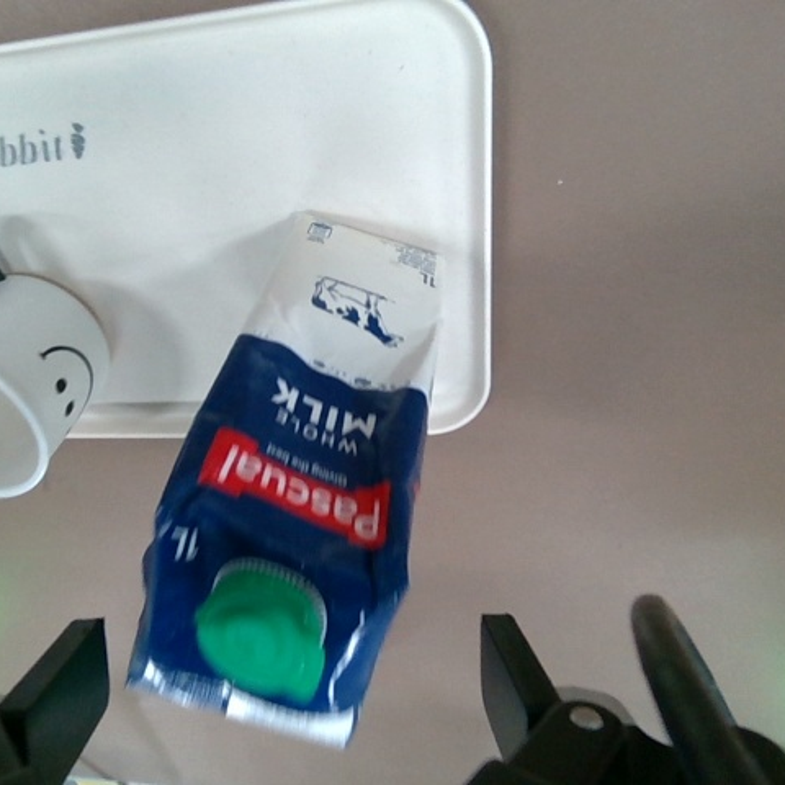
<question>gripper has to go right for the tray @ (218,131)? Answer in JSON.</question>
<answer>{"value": false}</answer>
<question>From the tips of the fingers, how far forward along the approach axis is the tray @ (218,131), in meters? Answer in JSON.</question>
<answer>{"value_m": 0.149}</answer>
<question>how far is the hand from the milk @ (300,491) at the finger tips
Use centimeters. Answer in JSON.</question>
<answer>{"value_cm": 3.8}</answer>
